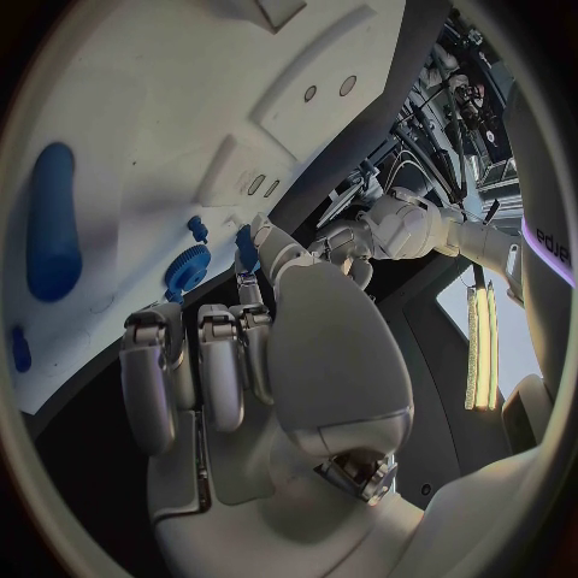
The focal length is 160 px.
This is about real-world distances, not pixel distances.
distance from the spot at 171,266 to the spot at 213,114	5 inches.
nearest to cam (the spot at 388,275|the spot at 189,273)	The spot at 189,273.
nearer of the spot at 308,125 and the spot at 171,266	The spot at 308,125.
the spot at 188,246 z distance from camera	6 inches.
